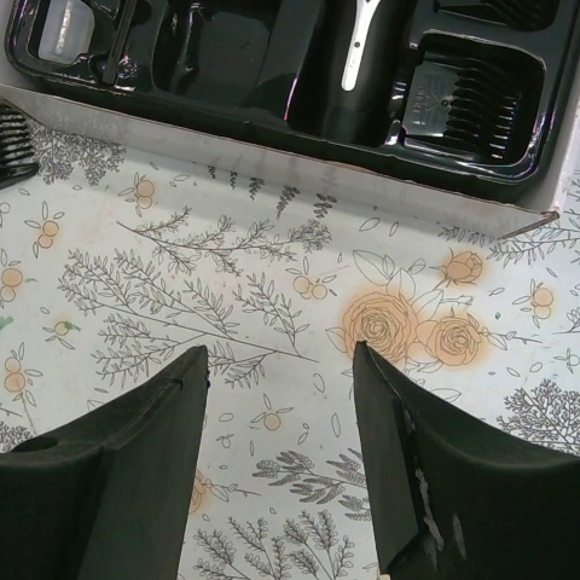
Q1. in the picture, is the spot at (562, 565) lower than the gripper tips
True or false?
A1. True.

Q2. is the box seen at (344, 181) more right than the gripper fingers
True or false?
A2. true

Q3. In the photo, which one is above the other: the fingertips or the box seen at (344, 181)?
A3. In the photo, the box seen at (344, 181) is above the fingertips.

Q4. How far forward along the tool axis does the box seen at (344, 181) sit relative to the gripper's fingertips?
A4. To be level with the box seen at (344, 181), the gripper must still advance 104 mm.

